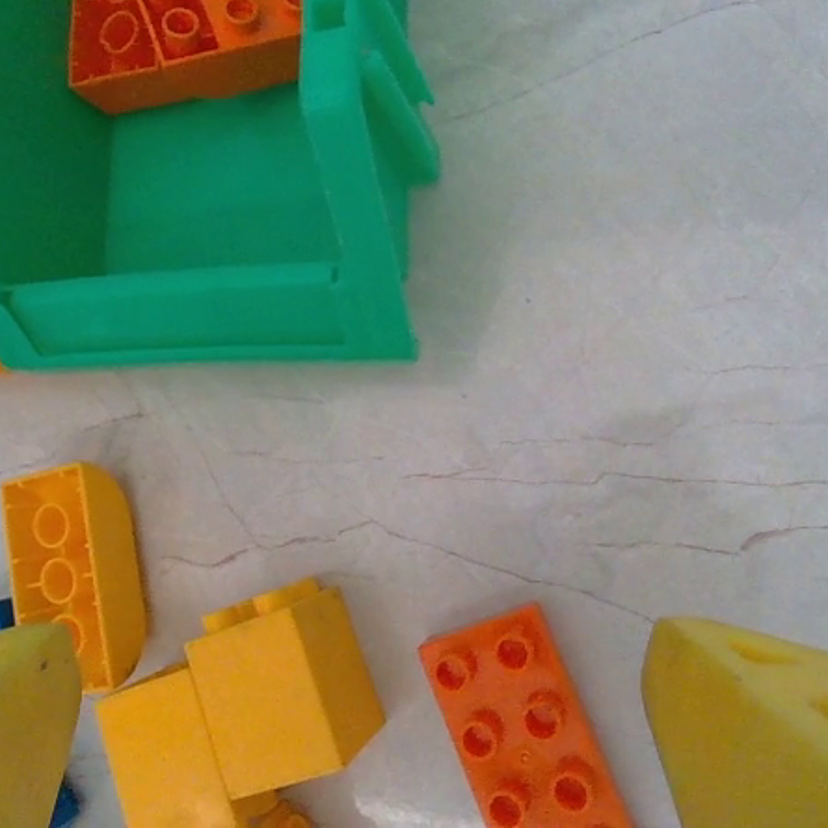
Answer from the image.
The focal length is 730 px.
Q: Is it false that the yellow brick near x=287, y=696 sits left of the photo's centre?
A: no
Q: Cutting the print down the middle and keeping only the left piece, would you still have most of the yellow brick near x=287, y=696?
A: yes
